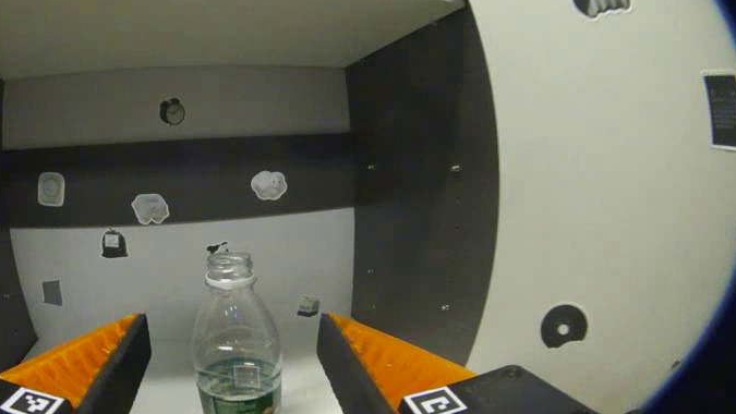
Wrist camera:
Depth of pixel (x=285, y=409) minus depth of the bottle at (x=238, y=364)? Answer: The depth gap between the bottle at (x=238, y=364) and the farther pixel (x=285, y=409) is 11.7 centimeters.
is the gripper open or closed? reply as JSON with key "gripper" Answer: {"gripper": "open"}
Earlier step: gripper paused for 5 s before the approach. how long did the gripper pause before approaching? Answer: It paused for 5 s.
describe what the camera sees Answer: An uncapped clear plastic bottle with a green label stands between two orange-padded gripper fingers, with black, grey and white walls dotted with stickers behind it.
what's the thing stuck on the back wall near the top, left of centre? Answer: alarm clock sticker
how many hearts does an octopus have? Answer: three
